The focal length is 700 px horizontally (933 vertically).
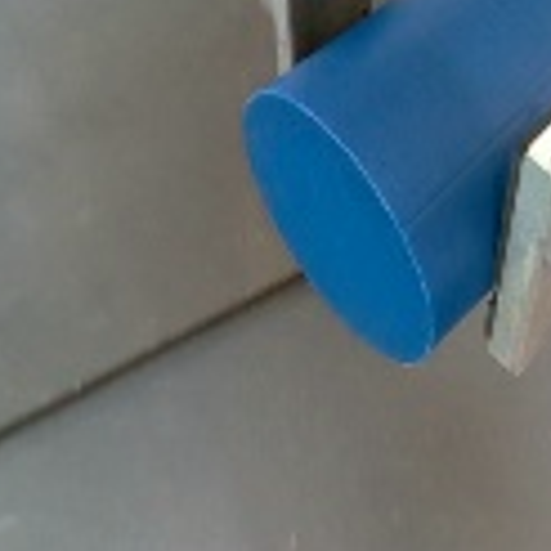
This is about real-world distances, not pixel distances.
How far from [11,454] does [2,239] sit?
0.222 ft

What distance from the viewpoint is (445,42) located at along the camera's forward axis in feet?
0.424

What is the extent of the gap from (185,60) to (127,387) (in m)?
0.109

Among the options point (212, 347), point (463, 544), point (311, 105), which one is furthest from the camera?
point (212, 347)

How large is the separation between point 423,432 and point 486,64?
0.191 metres

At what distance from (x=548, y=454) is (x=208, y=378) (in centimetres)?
15.2

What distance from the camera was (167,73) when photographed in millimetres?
311

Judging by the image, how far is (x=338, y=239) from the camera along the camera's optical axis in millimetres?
134

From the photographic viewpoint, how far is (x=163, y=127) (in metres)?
0.312

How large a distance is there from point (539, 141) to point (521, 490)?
0.669 feet

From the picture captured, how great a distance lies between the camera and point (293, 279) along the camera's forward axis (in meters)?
0.342

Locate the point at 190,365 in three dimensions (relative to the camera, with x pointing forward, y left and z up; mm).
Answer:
(322, 37, -31)

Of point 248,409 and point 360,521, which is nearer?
point 360,521

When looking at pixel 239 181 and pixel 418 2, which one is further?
pixel 239 181

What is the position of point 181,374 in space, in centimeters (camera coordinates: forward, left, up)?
(32.1, 4.1, -3.3)

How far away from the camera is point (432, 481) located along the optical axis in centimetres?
28.6

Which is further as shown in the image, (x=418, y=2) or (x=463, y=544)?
(x=463, y=544)

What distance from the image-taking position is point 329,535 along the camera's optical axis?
0.914ft

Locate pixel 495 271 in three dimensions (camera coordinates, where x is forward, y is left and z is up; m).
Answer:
(0.125, -0.040, 0.001)

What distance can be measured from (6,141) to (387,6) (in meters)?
0.200

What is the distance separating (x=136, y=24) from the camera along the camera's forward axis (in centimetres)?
30.6

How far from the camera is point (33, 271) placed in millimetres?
303

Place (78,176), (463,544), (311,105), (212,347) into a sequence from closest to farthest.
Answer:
(311,105) < (463,544) < (78,176) < (212,347)
